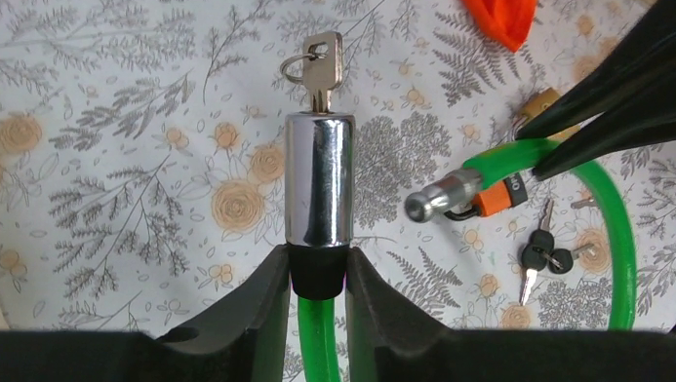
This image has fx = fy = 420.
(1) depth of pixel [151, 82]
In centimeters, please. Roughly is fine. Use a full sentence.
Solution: Looking through the camera, pixel [151, 82] is about 32 cm away.
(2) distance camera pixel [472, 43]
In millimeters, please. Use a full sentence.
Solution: The distance from the camera to pixel [472, 43] is 395 mm.
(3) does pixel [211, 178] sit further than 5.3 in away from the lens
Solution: Yes.
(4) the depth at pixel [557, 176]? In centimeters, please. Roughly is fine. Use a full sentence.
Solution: The distance from the camera to pixel [557, 176] is 40 cm.
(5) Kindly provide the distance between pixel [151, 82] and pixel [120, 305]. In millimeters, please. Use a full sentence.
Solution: Going straight from pixel [151, 82] to pixel [120, 305] covers 167 mm.
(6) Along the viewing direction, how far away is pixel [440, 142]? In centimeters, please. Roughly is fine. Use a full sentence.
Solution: Along the camera's viewing axis, pixel [440, 142] is 37 cm out.
